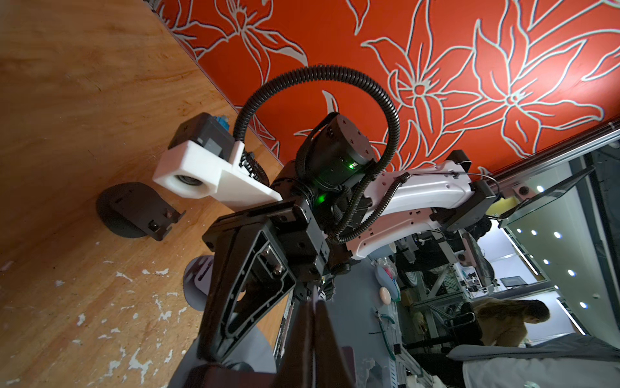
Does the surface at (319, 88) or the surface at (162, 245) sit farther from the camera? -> surface at (319, 88)
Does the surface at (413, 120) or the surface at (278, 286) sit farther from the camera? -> surface at (413, 120)
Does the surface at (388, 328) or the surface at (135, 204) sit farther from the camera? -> surface at (388, 328)
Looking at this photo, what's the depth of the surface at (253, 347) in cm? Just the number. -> 15.6
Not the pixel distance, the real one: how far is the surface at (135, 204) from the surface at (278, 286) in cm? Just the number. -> 27.2
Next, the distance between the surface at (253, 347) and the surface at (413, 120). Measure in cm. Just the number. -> 67.9
